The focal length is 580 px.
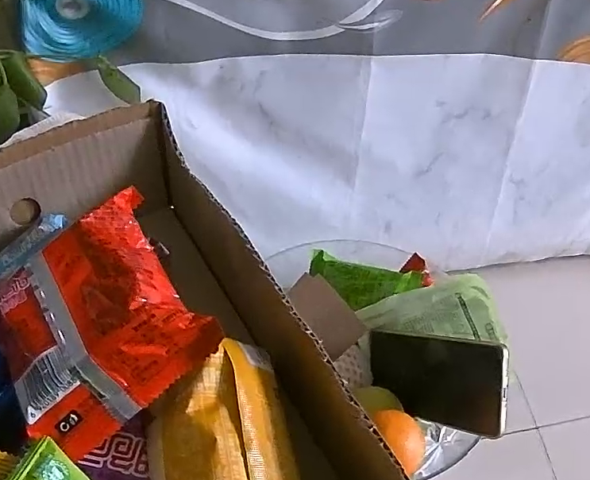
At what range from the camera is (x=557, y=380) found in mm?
652

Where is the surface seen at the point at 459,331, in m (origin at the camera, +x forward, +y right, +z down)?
(0.500, 0.145, 0.076)

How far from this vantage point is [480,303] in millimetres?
502

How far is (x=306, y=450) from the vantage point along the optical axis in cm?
26.8

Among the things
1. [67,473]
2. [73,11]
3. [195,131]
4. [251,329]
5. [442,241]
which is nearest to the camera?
[67,473]

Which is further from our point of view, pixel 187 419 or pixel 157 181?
pixel 157 181

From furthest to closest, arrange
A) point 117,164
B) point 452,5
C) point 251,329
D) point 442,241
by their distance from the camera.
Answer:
point 442,241, point 452,5, point 117,164, point 251,329

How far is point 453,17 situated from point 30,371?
1.563 feet

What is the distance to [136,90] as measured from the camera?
0.50 metres

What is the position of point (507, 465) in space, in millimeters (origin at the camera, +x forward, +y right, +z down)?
(573, 233, 231)

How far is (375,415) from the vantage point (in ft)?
1.45

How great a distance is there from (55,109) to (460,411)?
443 millimetres

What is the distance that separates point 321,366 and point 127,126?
0.637 ft

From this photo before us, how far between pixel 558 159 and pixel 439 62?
21.7 cm

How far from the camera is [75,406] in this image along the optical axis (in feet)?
0.71

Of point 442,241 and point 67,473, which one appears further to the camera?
point 442,241

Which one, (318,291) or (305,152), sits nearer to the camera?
(318,291)

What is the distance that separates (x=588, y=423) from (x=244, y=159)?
489mm

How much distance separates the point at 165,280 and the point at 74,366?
5.3 cm

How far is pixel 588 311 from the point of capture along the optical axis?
0.73 meters

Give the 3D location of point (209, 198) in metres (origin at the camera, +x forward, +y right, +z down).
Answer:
(0.315, -0.045, -0.023)

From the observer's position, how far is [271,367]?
257 mm

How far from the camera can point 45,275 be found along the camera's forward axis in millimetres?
235
